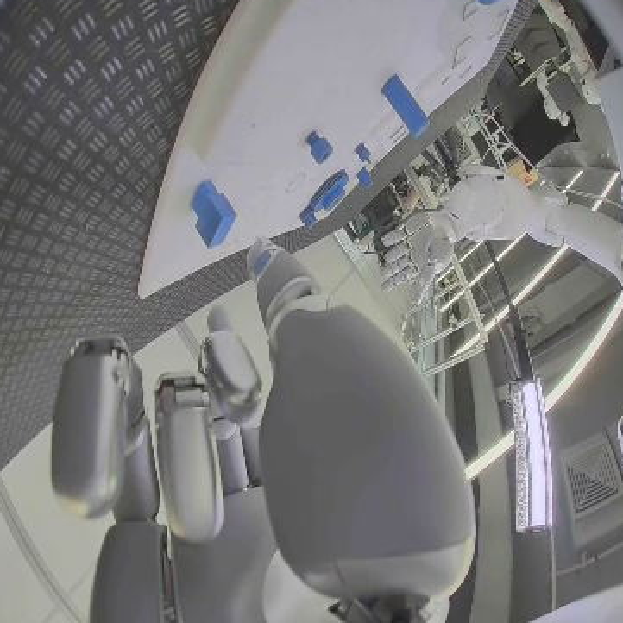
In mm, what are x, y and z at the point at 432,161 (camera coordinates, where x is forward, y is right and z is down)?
(758, 453, -457)

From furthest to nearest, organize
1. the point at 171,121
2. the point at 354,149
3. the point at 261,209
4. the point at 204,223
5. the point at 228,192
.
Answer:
1. the point at 354,149
2. the point at 261,209
3. the point at 228,192
4. the point at 204,223
5. the point at 171,121

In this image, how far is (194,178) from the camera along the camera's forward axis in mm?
111

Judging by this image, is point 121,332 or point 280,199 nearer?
point 121,332

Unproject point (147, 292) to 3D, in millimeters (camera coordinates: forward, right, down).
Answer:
(159, -132, -16)

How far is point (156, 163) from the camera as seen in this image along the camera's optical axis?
0.09 m

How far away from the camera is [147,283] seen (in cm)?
15.1

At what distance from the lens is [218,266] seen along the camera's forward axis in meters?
0.26

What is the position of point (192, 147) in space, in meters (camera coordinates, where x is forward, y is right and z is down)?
(0.093, -0.054, -0.064)

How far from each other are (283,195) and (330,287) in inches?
50.26

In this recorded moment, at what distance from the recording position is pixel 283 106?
0.10 meters

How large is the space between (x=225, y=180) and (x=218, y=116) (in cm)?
5.6

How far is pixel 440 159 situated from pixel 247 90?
3.087 feet

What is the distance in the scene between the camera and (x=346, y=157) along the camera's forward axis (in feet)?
0.87

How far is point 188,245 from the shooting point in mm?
162

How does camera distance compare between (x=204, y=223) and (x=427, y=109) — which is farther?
(x=427, y=109)

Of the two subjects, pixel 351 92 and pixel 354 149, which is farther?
pixel 354 149

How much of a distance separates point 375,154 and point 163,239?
1.036ft

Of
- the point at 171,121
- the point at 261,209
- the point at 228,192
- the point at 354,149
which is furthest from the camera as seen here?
the point at 354,149

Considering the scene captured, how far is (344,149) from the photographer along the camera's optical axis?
23.5cm

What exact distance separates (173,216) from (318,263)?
1424mm

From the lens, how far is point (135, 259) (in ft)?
0.41

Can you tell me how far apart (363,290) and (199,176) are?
1533mm
